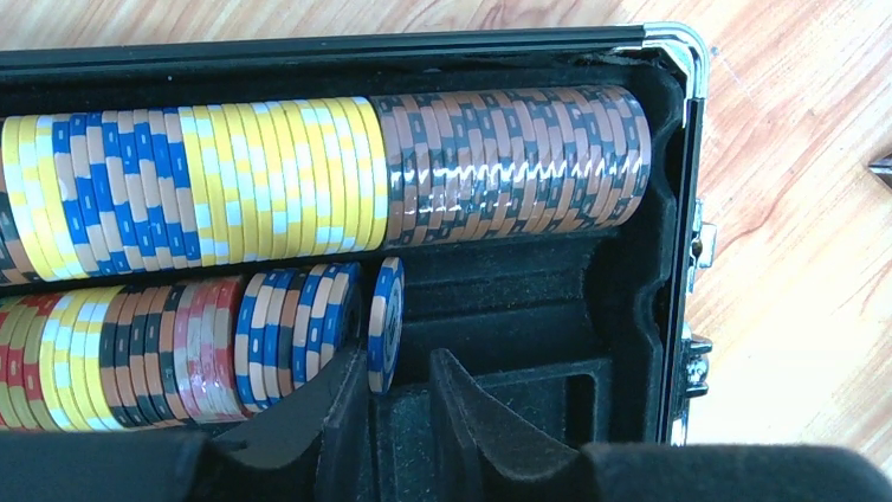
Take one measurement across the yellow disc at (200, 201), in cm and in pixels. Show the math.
Actual span ≈ 3.7 cm
Opposite edges: (186, 107), (210, 265)
Span in the image = √((210 - 186)² + (265 - 107)²) = 160 px
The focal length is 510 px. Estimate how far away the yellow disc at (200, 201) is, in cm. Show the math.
Distance from the camera = focal length × actual span / span in the image = 510 × 3.7 / 160 = 11.8 cm
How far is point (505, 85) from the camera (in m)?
0.137
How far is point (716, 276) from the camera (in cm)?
19.6
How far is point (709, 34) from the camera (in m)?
0.170
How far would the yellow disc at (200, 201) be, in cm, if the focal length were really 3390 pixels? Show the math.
Distance from the camera = focal length × actual span / span in the image = 3390 × 3.7 / 160 = 78.4 cm
